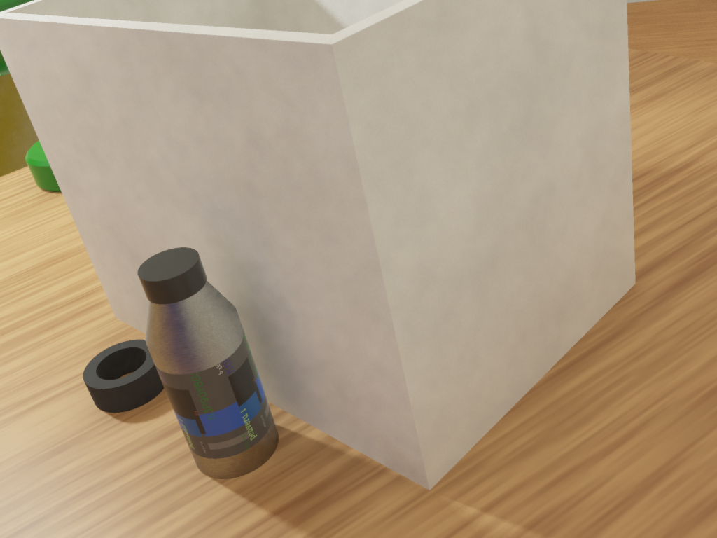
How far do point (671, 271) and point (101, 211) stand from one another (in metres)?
0.357

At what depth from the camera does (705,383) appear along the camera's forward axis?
418 millimetres

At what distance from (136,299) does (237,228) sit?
0.178 metres

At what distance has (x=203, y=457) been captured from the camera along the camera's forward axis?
0.424 meters

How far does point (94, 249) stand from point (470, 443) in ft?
0.961

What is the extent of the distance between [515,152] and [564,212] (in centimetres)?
6.1

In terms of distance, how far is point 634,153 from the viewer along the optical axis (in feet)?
2.132

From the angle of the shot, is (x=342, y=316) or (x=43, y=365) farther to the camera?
(x=43, y=365)

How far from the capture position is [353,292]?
1.157 ft

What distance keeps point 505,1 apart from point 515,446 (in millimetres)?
212

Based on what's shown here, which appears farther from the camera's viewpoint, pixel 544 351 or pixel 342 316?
pixel 544 351

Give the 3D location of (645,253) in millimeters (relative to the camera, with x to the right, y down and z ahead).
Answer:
(185, -10, 528)

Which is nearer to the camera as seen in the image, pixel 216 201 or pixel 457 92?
pixel 457 92

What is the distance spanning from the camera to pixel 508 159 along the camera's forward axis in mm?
374

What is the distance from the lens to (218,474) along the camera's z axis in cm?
42.8

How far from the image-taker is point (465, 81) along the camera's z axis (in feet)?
1.112

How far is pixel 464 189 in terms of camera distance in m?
0.356

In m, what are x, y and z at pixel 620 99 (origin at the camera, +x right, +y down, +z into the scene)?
(0.140, -0.090, 0.434)

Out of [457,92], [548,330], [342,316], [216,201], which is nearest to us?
[457,92]

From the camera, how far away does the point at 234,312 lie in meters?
0.405

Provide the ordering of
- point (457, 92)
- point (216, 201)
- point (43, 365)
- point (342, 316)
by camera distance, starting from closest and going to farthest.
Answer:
1. point (457, 92)
2. point (342, 316)
3. point (216, 201)
4. point (43, 365)

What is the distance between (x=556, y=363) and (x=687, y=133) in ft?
1.005

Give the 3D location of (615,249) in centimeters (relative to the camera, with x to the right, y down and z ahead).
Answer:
(14.9, -1.1, 47.3)
